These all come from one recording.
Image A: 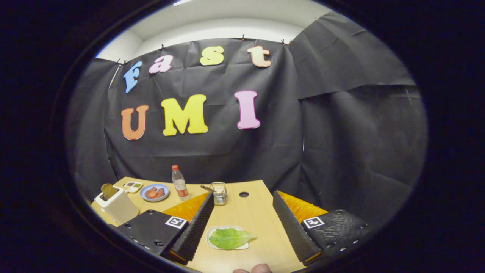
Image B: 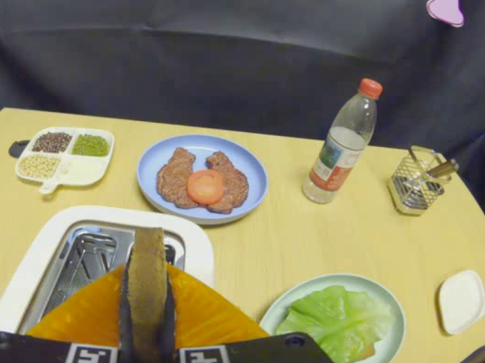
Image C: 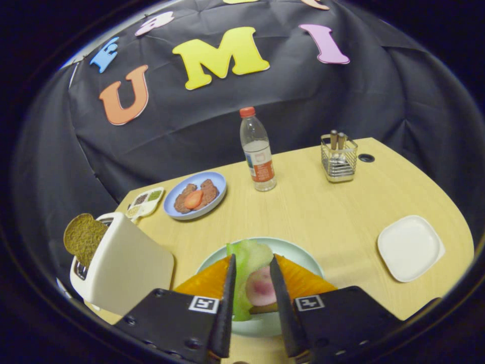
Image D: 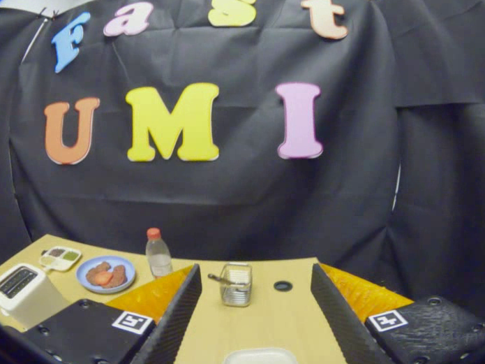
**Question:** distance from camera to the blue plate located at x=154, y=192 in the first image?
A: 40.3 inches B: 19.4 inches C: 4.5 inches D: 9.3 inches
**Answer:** B

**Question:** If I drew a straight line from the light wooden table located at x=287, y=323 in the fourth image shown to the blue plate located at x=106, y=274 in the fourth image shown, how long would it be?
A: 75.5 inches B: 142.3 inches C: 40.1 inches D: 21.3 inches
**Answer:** D

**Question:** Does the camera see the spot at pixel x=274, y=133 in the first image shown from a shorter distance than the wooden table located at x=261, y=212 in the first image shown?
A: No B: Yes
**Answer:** A

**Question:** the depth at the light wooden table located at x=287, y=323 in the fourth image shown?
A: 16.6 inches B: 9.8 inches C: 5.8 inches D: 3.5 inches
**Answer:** A

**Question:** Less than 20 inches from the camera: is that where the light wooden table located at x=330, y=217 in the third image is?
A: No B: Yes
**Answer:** B

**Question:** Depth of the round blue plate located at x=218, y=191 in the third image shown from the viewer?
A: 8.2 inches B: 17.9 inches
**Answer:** B

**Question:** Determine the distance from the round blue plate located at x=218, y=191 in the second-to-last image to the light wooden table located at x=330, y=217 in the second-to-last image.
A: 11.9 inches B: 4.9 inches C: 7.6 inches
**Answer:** A

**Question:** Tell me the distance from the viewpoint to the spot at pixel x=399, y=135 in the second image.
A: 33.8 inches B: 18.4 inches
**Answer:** A

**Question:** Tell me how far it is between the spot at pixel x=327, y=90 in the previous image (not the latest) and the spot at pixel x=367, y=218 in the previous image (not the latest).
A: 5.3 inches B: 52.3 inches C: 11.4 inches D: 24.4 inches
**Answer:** D

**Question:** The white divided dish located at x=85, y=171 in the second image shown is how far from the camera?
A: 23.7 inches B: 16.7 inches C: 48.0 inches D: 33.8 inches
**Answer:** B

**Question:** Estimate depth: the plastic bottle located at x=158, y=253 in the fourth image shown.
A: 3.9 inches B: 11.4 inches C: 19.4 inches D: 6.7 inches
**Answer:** C

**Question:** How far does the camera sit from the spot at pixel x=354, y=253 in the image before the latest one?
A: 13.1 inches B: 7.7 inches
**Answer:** B

